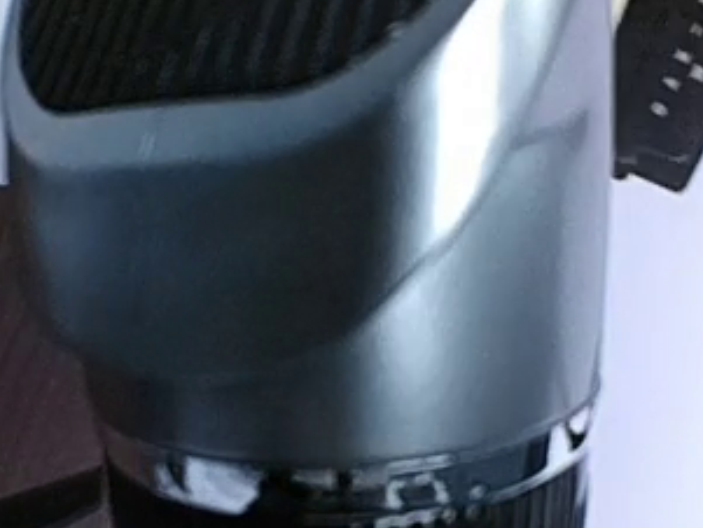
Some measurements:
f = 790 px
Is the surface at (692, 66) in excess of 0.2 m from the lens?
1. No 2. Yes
1
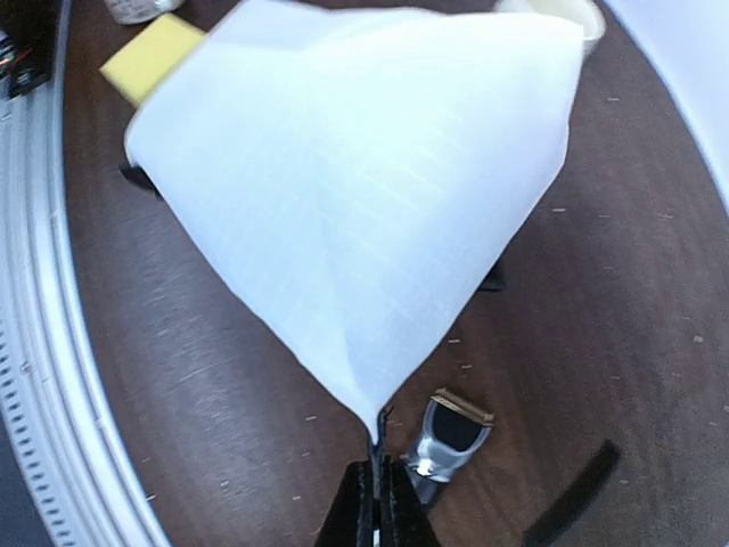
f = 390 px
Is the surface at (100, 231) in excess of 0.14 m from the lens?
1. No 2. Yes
2
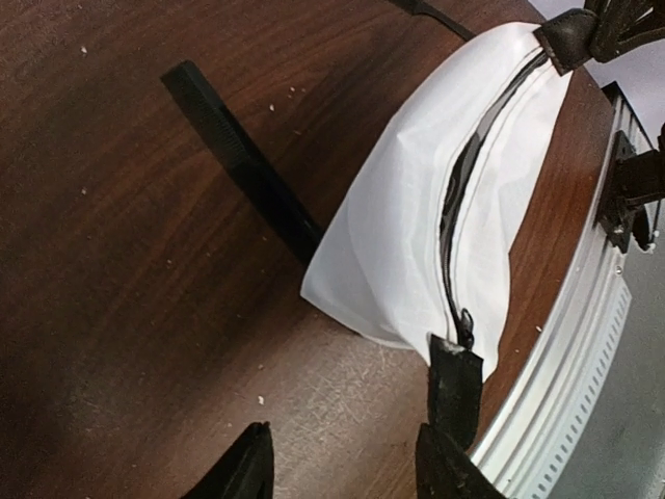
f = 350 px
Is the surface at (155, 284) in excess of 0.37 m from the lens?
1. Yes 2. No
2
